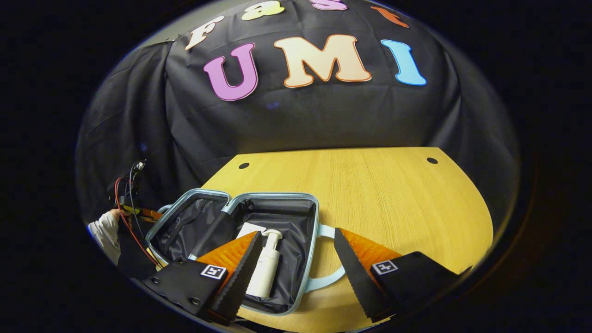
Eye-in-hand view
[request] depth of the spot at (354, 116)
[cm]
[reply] 58.2 centimetres
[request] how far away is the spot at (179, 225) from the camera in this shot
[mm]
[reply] 323 millimetres
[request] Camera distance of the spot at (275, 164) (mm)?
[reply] 652 millimetres
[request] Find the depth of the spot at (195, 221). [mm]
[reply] 345 millimetres
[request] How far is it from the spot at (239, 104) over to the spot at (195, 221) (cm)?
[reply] 59.3 centimetres
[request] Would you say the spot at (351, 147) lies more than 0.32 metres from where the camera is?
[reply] yes
